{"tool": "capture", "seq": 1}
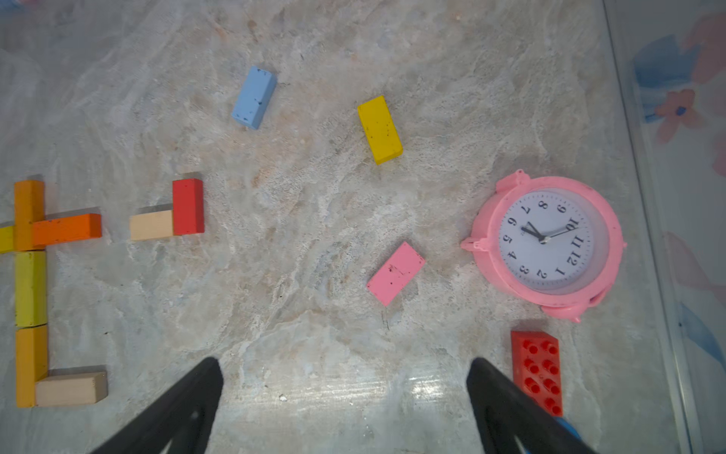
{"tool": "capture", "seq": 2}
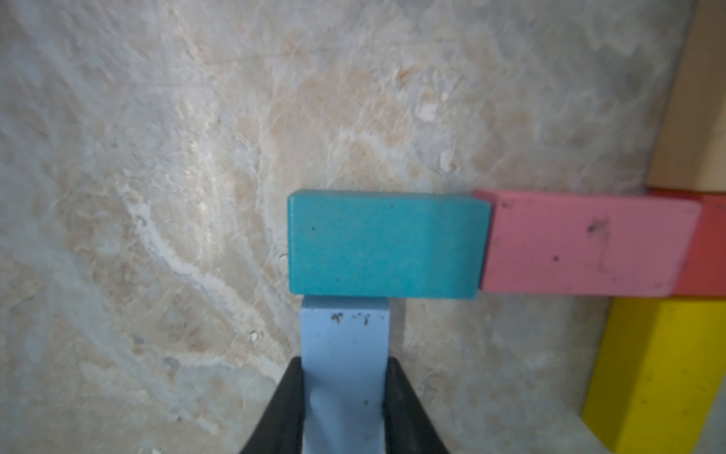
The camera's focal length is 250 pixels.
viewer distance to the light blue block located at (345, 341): 82 mm
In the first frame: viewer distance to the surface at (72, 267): 334 mm
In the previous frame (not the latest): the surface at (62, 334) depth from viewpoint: 331 mm
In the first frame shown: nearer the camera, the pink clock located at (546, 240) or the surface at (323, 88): The pink clock located at (546, 240)
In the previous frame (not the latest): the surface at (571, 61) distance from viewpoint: 263 mm
